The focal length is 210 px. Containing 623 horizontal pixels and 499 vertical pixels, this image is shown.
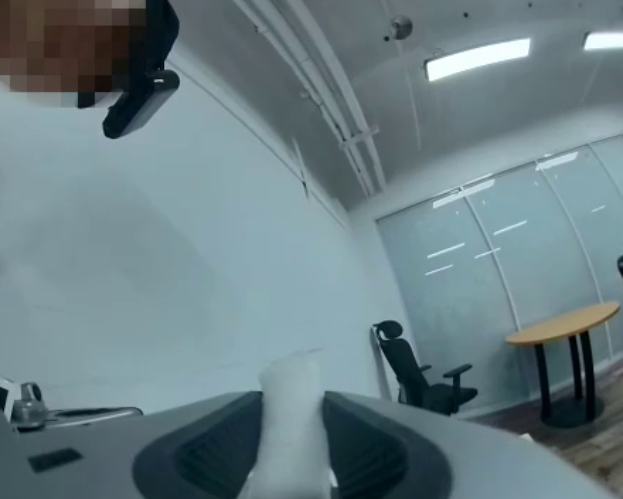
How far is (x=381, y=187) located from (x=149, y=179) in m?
2.474

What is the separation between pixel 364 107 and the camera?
233.6 cm

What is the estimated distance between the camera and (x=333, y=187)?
2592 mm

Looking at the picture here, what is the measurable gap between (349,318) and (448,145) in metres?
2.485

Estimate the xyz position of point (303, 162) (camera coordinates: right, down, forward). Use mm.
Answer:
(-54, -688, 1677)

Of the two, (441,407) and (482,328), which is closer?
(441,407)

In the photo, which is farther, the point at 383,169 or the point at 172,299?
the point at 383,169

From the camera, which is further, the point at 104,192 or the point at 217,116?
the point at 217,116

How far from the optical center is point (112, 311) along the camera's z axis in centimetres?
25.1

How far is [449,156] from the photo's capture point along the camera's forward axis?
90.99 inches

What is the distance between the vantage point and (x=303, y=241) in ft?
3.502

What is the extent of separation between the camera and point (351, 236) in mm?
2362

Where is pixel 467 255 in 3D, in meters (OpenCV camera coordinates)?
(1.572, 0.010, 1.941)

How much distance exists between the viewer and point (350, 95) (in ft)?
4.973

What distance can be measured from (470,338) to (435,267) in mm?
777

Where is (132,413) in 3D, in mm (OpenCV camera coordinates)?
(-181, 158, 132)

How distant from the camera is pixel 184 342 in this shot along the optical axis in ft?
1.116

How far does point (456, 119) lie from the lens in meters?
2.360

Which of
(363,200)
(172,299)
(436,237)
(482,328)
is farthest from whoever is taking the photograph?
(363,200)

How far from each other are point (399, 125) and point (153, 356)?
3259 millimetres

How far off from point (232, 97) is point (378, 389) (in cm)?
207.2

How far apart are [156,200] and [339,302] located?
3.327 feet

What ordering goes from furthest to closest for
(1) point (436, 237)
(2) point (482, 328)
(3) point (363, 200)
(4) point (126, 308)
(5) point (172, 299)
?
(3) point (363, 200) > (1) point (436, 237) > (2) point (482, 328) > (5) point (172, 299) > (4) point (126, 308)
